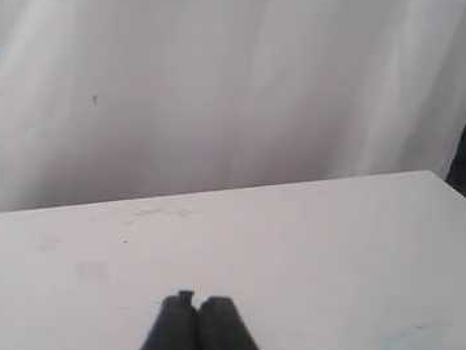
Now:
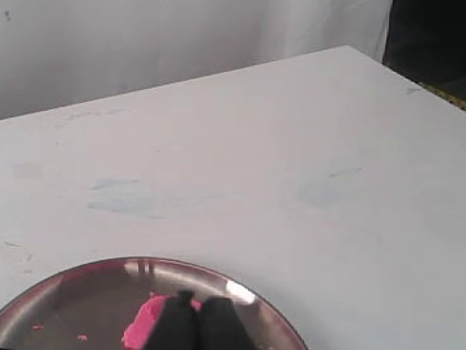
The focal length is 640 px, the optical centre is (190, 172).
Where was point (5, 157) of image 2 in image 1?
[70, 251]
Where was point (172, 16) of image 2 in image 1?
[256, 117]
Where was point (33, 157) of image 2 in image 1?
[98, 255]
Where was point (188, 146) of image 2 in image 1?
[262, 266]
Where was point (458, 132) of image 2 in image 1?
out of view
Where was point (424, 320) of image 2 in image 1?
out of view
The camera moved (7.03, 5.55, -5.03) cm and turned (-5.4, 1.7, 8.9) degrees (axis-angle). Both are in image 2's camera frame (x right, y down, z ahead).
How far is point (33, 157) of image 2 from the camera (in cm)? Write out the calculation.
In image 1: (98, 255)
Lens distortion: small
Corrected for the turn = (98, 255) rotated by (5.4, -1.7, -8.9) degrees = (89, 209)
Disparity in x = 89 − 33 = 56 px
Pixels from centre = 89 − 190 = -101 px
Depth = (focal length × move right − pixels from centre × move ahead) / disparity = (640 × 7.03 − (-101) × (-5.03)) / 56 = (4499.2 − 508.03) / 56 = 3991.17 / 56 = 71.3 cm
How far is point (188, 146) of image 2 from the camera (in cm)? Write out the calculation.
In image 1: (262, 266)
Lens distortion: small
Corrected for the turn = (262, 266) rotated by (5.4, -1.7, -8.9) degrees = (251, 194)
Disparity in x = 251 − 188 = 63 px
Pixels from centre = 251 − 190 = 61 px
Depth = (focal length × move right − pixels from centre × move ahead) / disparity = (640 × 7.03 − 61 × (-5.03)) / 63 = (4499.2 − (-306.83)) / 63 = 4806.03 / 63 = 76.3 cm
